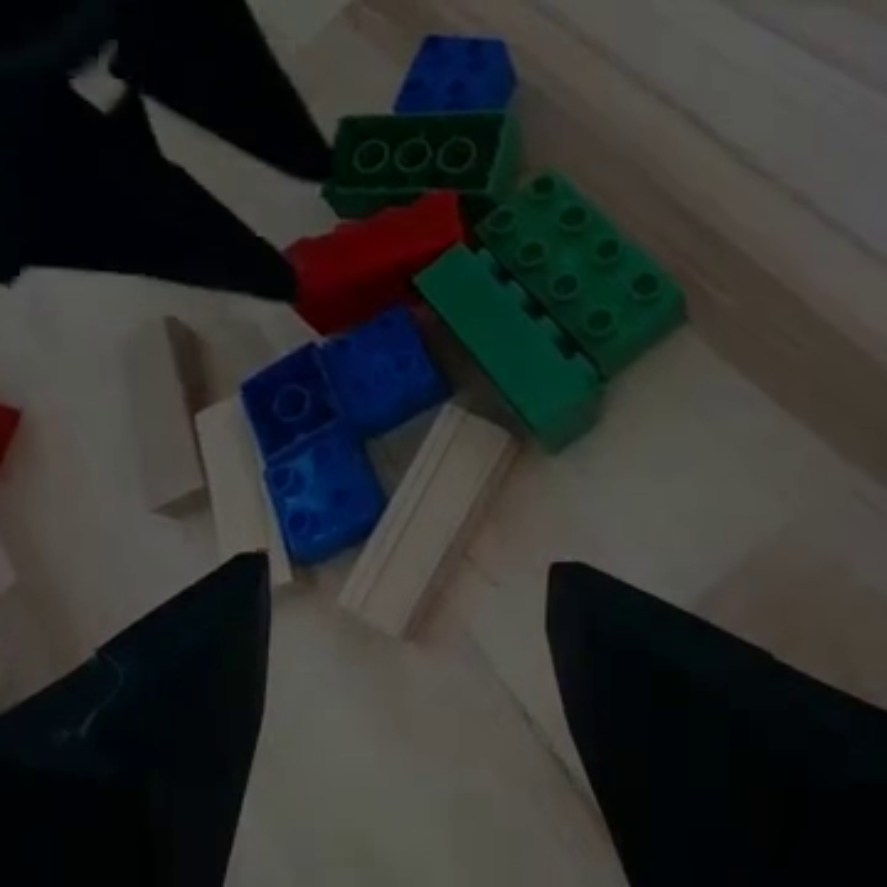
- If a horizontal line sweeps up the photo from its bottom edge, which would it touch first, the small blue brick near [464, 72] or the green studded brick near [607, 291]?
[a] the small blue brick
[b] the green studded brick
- b
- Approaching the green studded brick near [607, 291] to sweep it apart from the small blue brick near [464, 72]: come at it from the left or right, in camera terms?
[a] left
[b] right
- a
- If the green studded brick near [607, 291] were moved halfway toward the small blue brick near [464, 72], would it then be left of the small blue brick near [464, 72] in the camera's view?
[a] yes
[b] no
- b
